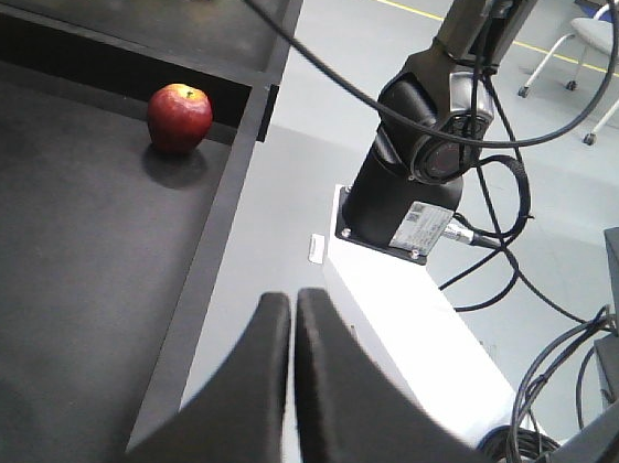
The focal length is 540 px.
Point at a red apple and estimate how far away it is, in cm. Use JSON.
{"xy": [180, 115], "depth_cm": 63.5}
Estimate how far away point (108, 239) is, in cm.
55.2
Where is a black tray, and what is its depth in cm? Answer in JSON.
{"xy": [99, 224], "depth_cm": 56.5}
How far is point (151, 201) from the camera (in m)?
0.611
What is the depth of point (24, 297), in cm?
47.7
